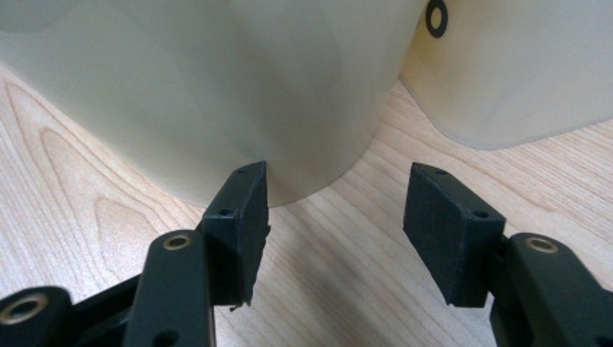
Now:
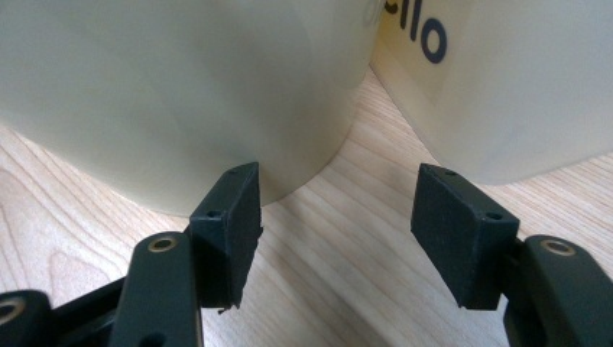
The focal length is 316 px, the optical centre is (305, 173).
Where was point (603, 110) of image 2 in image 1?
[580, 78]
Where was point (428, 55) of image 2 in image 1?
[432, 32]
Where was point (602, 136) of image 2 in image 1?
[582, 106]
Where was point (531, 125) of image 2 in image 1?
[518, 88]
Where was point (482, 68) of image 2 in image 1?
[477, 38]
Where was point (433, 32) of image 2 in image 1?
[435, 10]
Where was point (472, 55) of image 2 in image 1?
[469, 27]
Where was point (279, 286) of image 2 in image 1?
[297, 230]
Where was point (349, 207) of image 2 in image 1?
[358, 166]
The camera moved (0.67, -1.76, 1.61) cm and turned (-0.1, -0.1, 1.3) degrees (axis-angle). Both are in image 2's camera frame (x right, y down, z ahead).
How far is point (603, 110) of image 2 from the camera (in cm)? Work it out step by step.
Same point in image 1: (580, 78)
Lens distortion: small
With the camera's turn undone = (580, 78) rotated by (0.1, 0.1, -1.3) degrees = (579, 71)
Shift in y = 71 − 110 = -39 px
Pixels from centre = 71 − 173 = -102 px
Depth = (focal length × move down − pixels from centre × move ahead) / shift = (316 × (-1.76) − (-102) × 1.61) / (-39) = (-556.16 − (-164.22)) / (-39) = -391.94 / (-39) = 10.0 cm
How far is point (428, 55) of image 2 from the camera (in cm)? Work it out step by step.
Same point in image 1: (432, 32)
Lens distortion: small
With the camera's turn undone = (432, 32) rotated by (0.1, 0.1, -1.3) degrees = (429, 28)
Shift in y = 28 − 55 = -27 px
Pixels from centre = 28 − 173 = -145 px
Depth = (focal length × move down − pixels from centre × move ahead) / shift = (316 × (-1.76) − (-145) × 1.61) / (-27) = (-556.16 − (-233.45)) / (-27) = -322.71 / (-27) = 12.0 cm
